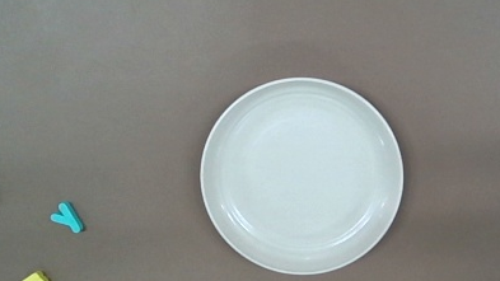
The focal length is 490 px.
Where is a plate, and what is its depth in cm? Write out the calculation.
Pixel: (303, 169)
Endpoints: (201, 176), (402, 176)
Apparent size = 402 − 201 = 201 px
Real size ≈ 19.7 cm
Depth = focal length × real size / apparent size = 490 × 19.7 / 201 = 48.0 cm
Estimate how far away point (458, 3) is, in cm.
47.4
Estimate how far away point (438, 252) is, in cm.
51.9
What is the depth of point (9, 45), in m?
0.485
